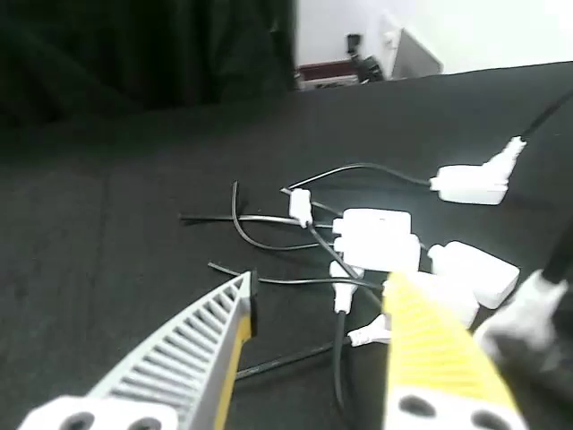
**Question:** distance camera the surface at x=385, y=65
Give it in centimeters. Tell me briefly.
**Answer:** Maybe 142.0 centimetres.

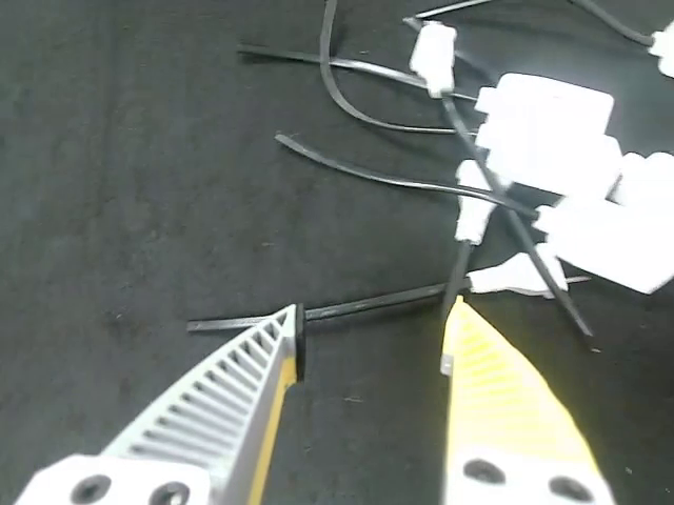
**Question:** distance camera the sockets at x=548, y=126
Give it in centimeters. Tell me briefly.
**Answer:** Maybe 21.8 centimetres.

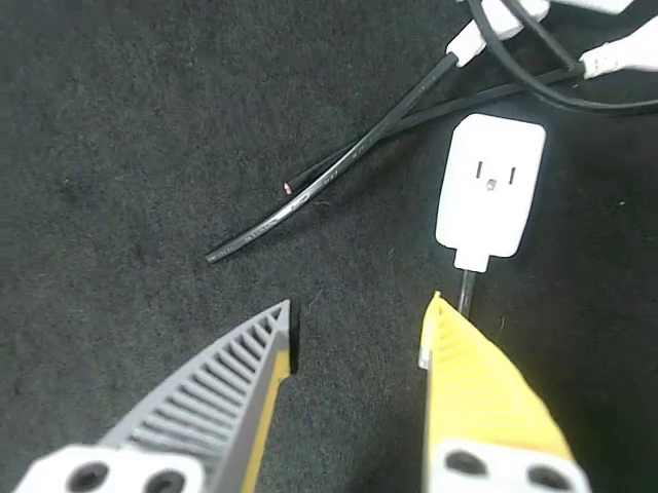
**Question:** distance camera the single white outlet socket at x=491, y=185
Give it in centimeters. Tell me briefly.
**Answer:** Maybe 17.1 centimetres.

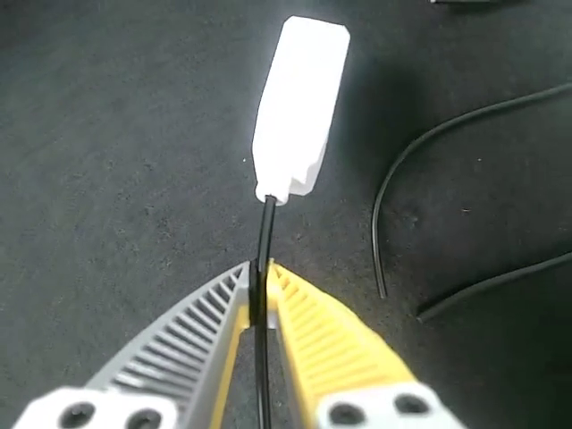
**Question:** distance camera the surface at x=484, y=229
Give it in centimeters. Tell me briefly.
**Answer:** Maybe 16.4 centimetres.

